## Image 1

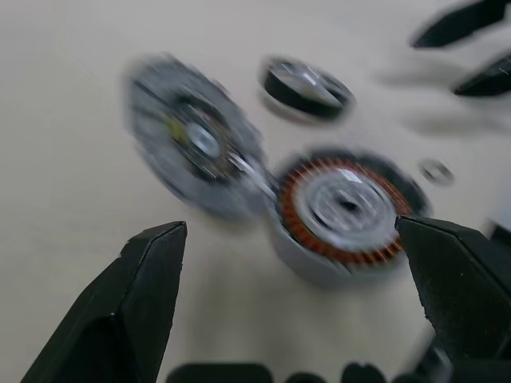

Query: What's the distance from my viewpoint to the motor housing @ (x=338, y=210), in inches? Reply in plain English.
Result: The depth at the motor housing @ (x=338, y=210) is 6.9 in.
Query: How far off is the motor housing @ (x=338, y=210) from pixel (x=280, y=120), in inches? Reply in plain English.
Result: The distance from pixel (x=280, y=120) to the motor housing @ (x=338, y=210) is 4.4 in.
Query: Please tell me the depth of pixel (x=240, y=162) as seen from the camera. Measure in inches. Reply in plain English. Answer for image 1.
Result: The range from the camera to pixel (x=240, y=162) is 6.7 in.
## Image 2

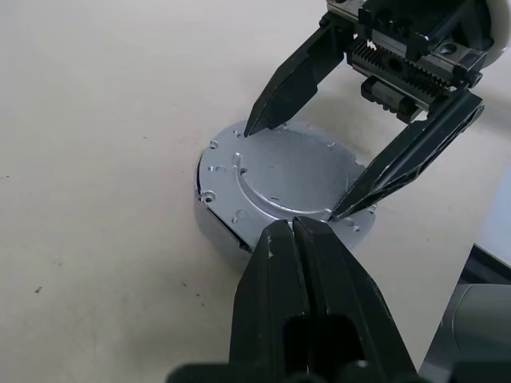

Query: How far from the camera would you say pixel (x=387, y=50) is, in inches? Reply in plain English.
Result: Pixel (x=387, y=50) appears at a camera distance of 5.3 in.
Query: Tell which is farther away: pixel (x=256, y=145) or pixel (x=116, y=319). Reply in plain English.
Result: Between pixel (x=116, y=319) and pixel (x=256, y=145), the one that lies farther from the camera is pixel (x=256, y=145).
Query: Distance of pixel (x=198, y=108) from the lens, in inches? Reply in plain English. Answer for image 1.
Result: Along the camera's viewing axis, pixel (x=198, y=108) is 6.5 in out.
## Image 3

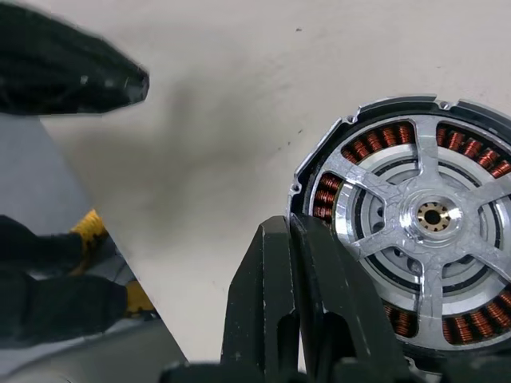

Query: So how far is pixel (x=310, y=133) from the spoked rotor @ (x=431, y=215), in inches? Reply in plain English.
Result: A string stretched from pixel (x=310, y=133) to the spoked rotor @ (x=431, y=215) would measure 3.1 in.
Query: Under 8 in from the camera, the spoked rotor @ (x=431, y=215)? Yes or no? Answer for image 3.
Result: yes
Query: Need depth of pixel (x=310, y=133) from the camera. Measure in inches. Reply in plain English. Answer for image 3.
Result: Pixel (x=310, y=133) appears at a camera distance of 6.2 in.
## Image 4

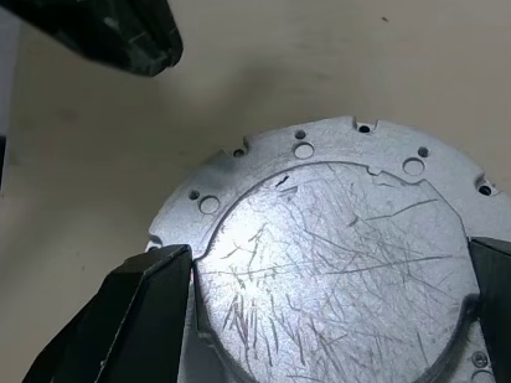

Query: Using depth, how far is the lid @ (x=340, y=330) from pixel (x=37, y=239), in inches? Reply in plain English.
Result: The 3D distance between the lid @ (x=340, y=330) and pixel (x=37, y=239) comes to 4.1 in.
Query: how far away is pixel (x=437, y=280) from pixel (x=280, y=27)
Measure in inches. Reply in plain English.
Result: The distance from pixel (x=280, y=27) to pixel (x=437, y=280) is 4.9 in.
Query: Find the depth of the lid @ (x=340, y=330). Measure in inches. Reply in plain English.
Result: The lid @ (x=340, y=330) sits 3.7 in from the camera.
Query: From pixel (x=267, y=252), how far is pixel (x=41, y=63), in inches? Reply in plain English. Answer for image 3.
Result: Going straight from pixel (x=267, y=252) to pixel (x=41, y=63) covers 3.3 in.
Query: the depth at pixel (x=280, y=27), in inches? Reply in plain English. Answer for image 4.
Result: The range from the camera to pixel (x=280, y=27) is 7.4 in.
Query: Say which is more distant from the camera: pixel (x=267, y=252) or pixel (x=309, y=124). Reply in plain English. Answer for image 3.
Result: Of pixel (x=267, y=252) and pixel (x=309, y=124), the camera is farther from pixel (x=309, y=124).
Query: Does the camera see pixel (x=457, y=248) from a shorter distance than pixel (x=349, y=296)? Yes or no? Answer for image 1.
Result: yes
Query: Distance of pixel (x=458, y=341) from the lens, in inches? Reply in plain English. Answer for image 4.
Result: Pixel (x=458, y=341) sits 3.6 in from the camera.
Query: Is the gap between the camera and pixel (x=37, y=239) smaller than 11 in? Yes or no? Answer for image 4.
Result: yes
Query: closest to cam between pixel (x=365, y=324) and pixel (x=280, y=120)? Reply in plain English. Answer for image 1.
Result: Of pixel (x=365, y=324) and pixel (x=280, y=120), the camera is closer to pixel (x=365, y=324).
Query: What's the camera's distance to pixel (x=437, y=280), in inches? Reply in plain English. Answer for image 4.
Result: The depth at pixel (x=437, y=280) is 3.7 in.
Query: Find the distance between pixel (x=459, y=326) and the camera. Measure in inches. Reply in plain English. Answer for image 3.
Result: The distance between the camera and pixel (x=459, y=326) comes out to 3.3 in.
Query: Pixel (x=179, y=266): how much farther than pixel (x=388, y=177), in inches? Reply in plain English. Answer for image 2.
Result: How much farther pixel (x=179, y=266) is than pixel (x=388, y=177) from the camera: 1.0 in.
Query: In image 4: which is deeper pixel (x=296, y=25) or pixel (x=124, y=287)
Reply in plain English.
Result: Of pixel (x=296, y=25) and pixel (x=124, y=287), the more distant from the viewpoint is pixel (x=296, y=25).
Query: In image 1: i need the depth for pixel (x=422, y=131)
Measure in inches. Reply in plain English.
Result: From where the picture was taken, pixel (x=422, y=131) is about 10.3 in away.
